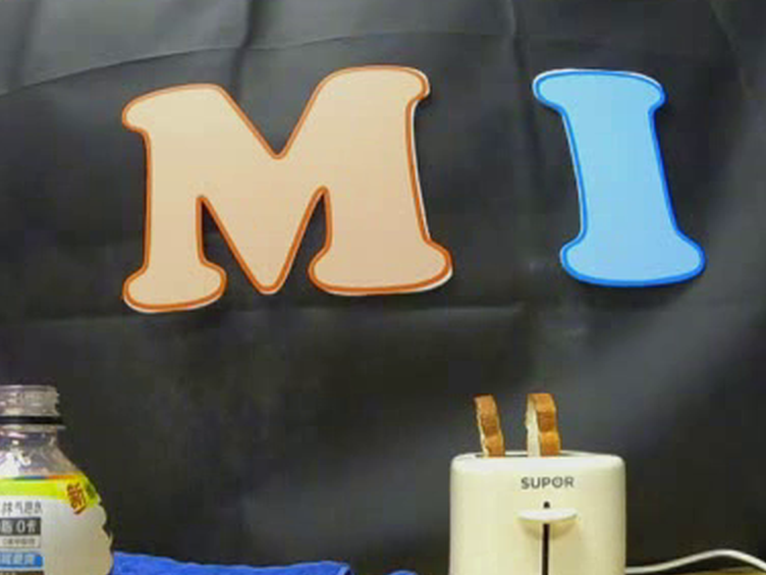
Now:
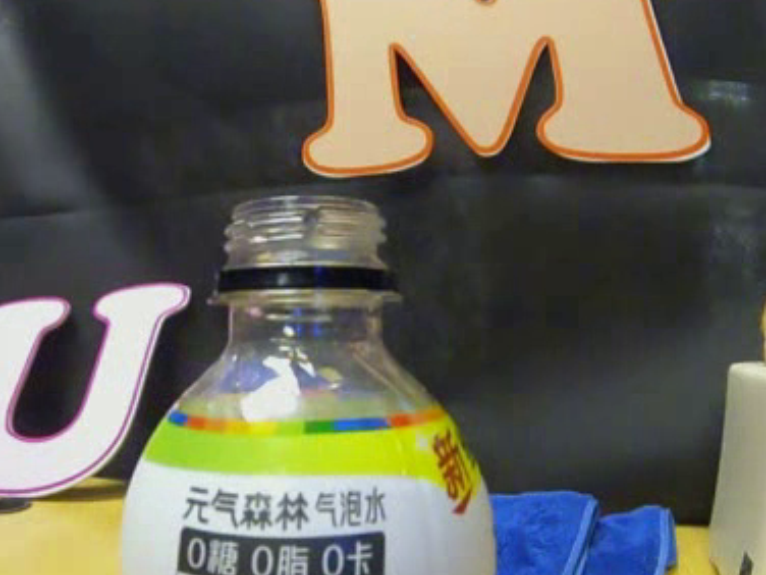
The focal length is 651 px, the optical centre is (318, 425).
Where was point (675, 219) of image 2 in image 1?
[423, 338]
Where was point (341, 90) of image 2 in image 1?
[155, 235]
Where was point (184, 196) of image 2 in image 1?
[29, 320]
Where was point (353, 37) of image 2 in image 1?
[168, 188]
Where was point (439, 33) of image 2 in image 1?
[237, 184]
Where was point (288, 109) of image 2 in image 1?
[115, 247]
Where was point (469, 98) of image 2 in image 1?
[256, 243]
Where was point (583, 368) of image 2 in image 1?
[346, 462]
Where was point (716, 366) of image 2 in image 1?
[448, 458]
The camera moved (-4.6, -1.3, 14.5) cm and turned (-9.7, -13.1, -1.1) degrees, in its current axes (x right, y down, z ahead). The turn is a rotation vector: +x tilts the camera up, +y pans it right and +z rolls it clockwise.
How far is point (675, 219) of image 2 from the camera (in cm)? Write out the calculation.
In image 1: (423, 338)
Lens distortion: too large to triangulate
Depth by eye ≈ 48.6 cm
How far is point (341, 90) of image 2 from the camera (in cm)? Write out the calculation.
In image 1: (155, 235)
Lens distortion: too large to triangulate
Depth by eye ≈ 57.7 cm
